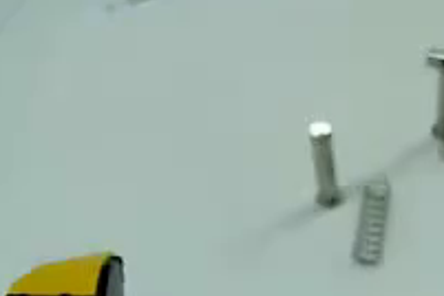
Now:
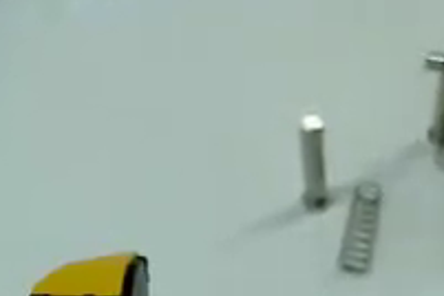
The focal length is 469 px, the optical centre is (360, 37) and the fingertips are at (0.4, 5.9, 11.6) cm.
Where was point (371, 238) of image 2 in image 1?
[382, 232]
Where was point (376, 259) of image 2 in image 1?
[387, 252]
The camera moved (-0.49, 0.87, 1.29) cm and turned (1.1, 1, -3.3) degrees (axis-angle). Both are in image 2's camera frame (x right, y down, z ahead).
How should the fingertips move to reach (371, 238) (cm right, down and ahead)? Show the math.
Same point in image 1: (382, 232)
Lens distortion: too large to triangulate
Depth ≈ 23.3 cm
Right of the camera ≈ 0.6 cm
Down from the camera ≈ 10.7 cm
From the fingertips = (right, down, depth) - fingertips = (0.6, 10.7, 23.3) - (0.4, 5.9, 11.6) = (0.2, 4.8, 11.7) cm
Would the fingertips close on that exact spot? no
